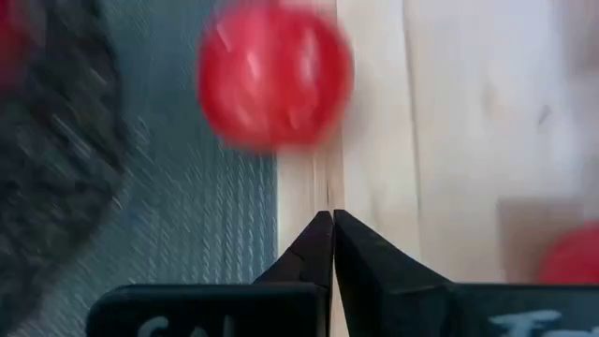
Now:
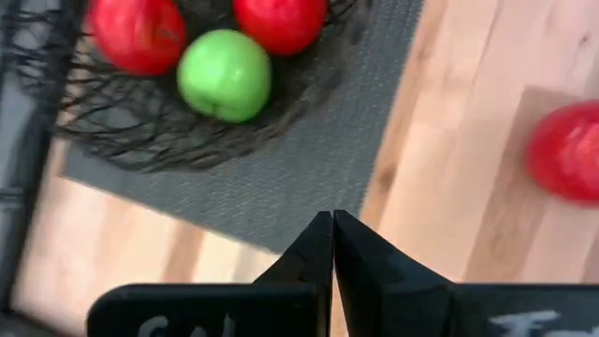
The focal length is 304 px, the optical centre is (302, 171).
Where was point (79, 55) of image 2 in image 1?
out of view
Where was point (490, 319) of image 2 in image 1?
on the gripper
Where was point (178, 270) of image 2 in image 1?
out of view
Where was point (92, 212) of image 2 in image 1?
out of view
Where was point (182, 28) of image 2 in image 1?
out of view
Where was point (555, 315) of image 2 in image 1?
on the gripper
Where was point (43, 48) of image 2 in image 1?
out of view
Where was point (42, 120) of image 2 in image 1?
out of view
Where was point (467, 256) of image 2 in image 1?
out of view
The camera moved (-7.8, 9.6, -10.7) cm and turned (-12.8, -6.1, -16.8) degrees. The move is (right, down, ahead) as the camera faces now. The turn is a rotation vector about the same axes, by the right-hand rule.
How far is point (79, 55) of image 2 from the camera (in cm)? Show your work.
Match in image 1: out of view, so can't triangulate
Depth ≈ 35.1 cm
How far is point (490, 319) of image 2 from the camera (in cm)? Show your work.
Match in image 1: it moves with the camera, so can't triangulate
Depth ≈ 3.6 cm
